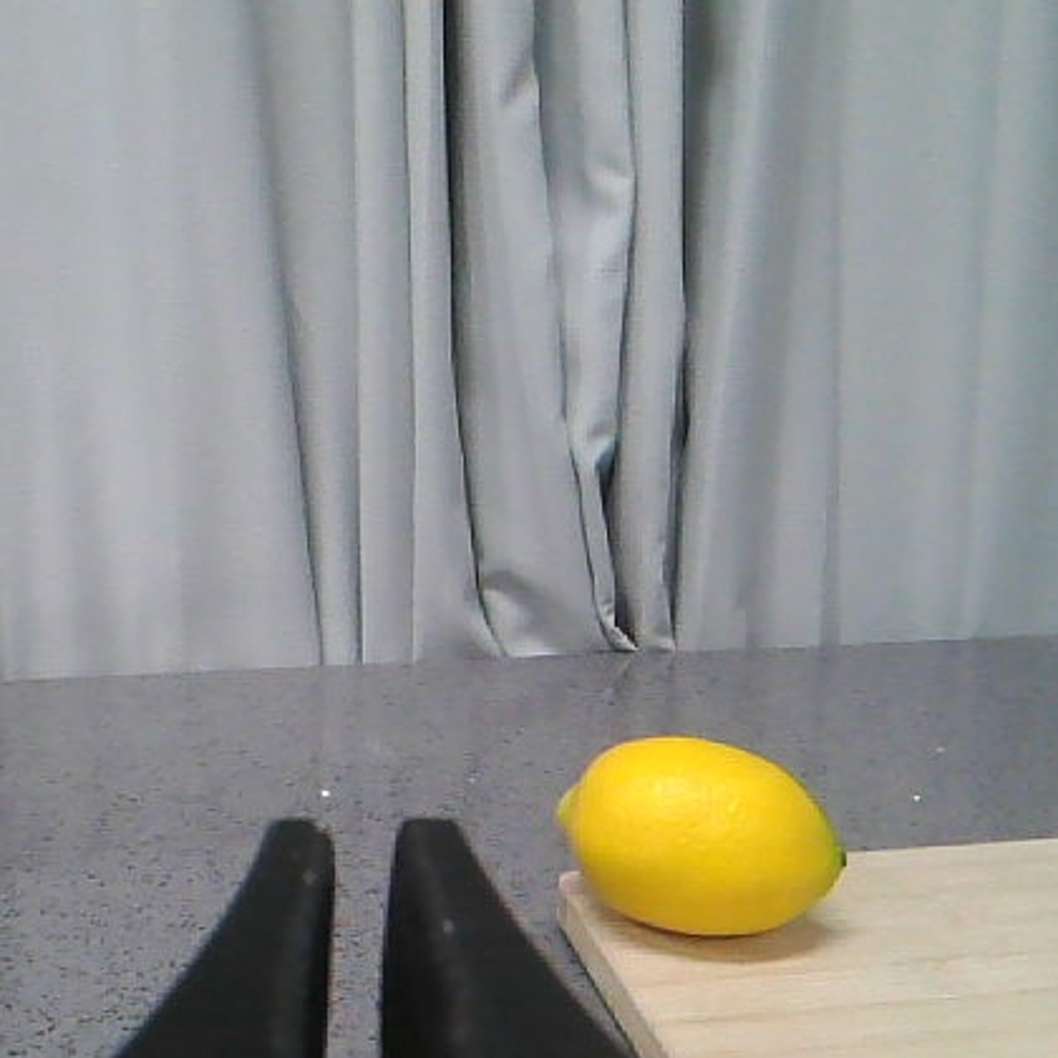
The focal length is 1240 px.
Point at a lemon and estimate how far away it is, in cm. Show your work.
Position in the image: (696, 832)
Opposite edges: (568, 835), (835, 835)
Apparent span = 835 - 568 = 267 px
Real span ≈ 8.5 cm
Depth = focal length × real span / apparent span = 1240 × 8.5 / 267 = 39.5 cm
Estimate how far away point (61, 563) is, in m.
0.775
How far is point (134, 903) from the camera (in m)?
0.479
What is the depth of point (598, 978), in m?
0.409
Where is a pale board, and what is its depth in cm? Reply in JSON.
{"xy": [981, 983], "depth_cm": 39.7}
